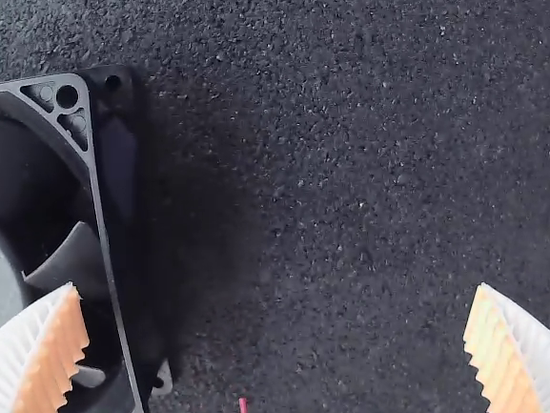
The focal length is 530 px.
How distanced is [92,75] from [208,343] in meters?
0.076

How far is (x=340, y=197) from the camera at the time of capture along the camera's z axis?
0.414ft

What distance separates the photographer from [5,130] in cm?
9.4

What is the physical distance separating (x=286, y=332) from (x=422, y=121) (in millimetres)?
65

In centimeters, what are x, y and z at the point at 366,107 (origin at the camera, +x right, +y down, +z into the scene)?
(2.1, -2.3, 12.0)

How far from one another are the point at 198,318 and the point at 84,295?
1.41 inches

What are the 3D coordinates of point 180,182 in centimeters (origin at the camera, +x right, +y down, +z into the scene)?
(-2.3, -0.6, 12.6)

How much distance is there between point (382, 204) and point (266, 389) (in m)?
0.061

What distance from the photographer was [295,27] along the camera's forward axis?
0.115 metres

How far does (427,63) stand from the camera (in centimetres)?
11.7

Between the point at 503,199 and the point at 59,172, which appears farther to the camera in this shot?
the point at 503,199

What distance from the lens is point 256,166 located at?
0.408 ft

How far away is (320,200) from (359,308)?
0.031m

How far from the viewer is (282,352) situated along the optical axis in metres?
0.138

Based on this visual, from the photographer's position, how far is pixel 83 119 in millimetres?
88

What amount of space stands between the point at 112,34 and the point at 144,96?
0.018m

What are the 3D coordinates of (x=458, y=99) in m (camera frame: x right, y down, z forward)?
(0.045, -0.026, 0.119)

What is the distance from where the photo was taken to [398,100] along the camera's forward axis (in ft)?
0.393

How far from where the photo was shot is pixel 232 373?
14.0cm
